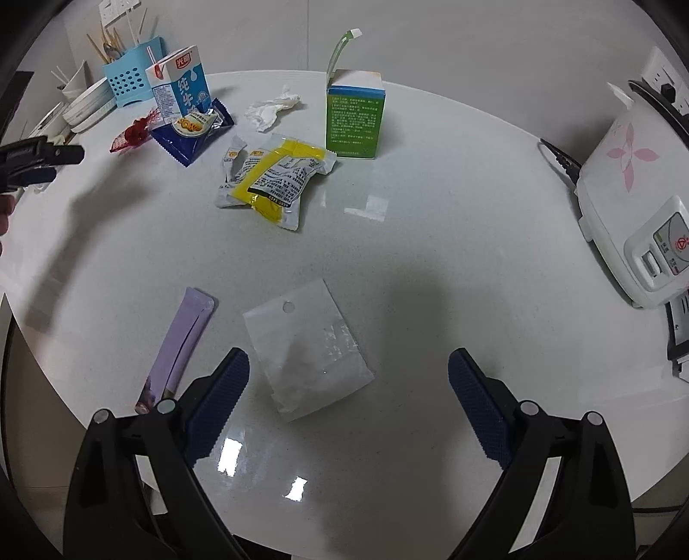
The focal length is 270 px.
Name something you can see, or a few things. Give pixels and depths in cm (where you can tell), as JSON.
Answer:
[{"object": "purple sachet", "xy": [179, 347], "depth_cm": 14.7}, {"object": "white rice cooker", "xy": [637, 207]}, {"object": "clear plastic bag", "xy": [308, 349]}]

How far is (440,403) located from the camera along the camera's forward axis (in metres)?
0.150

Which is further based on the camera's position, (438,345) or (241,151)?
(241,151)

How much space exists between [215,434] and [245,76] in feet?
1.676

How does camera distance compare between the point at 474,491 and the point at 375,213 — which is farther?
the point at 375,213

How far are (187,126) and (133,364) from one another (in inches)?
9.29

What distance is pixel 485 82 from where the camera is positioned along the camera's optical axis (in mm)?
276

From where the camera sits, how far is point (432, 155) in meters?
0.252

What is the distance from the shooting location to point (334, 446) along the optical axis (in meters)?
0.135

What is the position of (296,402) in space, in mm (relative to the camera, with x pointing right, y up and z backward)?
(-33, -73, -145)

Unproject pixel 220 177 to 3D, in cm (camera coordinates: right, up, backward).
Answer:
(-12.5, 9.9, -21.9)

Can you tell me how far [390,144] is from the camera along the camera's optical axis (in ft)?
0.830

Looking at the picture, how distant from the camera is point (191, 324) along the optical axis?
156 millimetres

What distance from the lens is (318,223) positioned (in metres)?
0.201

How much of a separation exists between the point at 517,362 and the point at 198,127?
368 millimetres

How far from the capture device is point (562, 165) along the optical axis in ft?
0.839

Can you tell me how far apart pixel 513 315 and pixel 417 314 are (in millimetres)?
82

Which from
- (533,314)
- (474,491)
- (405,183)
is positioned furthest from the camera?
(405,183)
